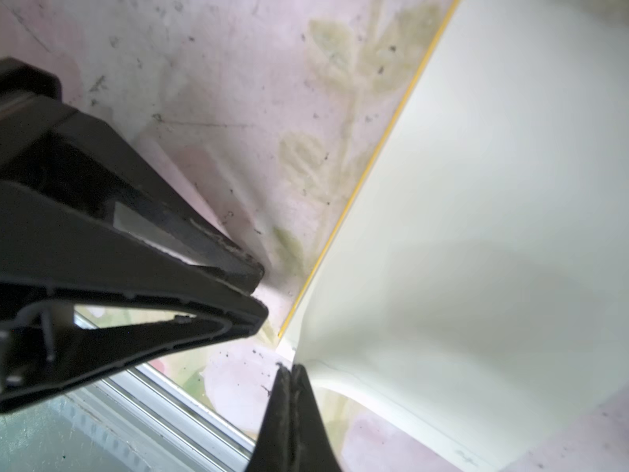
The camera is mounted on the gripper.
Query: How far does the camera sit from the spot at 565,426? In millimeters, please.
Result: Estimated at 105 millimeters.
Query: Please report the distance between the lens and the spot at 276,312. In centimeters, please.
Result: 12.0 centimeters from the camera.
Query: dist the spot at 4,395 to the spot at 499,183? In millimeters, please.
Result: They're about 144 millimeters apart.
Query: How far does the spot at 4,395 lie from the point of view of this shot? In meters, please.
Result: That's 0.063 meters.
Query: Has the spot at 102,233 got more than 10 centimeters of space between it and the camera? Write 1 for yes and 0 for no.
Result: 0
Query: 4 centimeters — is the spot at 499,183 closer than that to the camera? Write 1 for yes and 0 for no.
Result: 0
